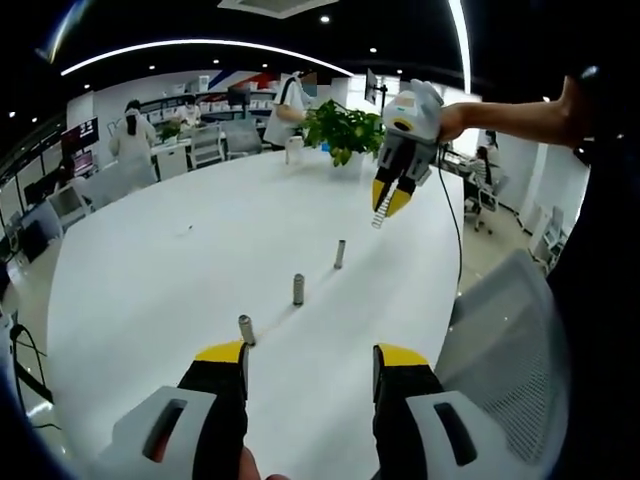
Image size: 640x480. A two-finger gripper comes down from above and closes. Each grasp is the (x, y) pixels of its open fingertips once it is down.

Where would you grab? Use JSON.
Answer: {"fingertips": [[277, 295], [318, 289]]}

